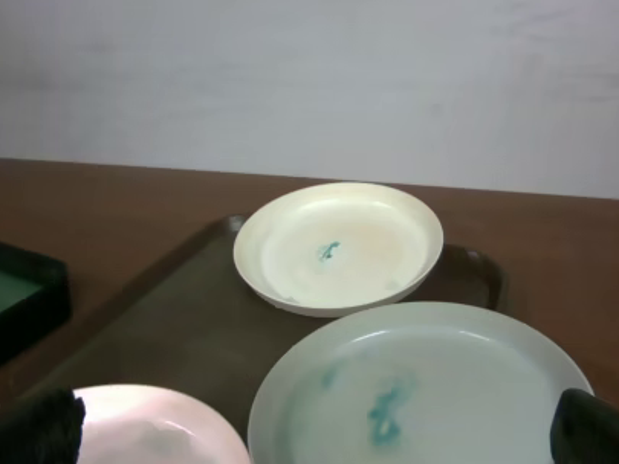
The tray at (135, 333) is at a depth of 0.394 m.
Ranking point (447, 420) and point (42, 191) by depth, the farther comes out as point (42, 191).
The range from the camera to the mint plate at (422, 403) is 0.312 m.
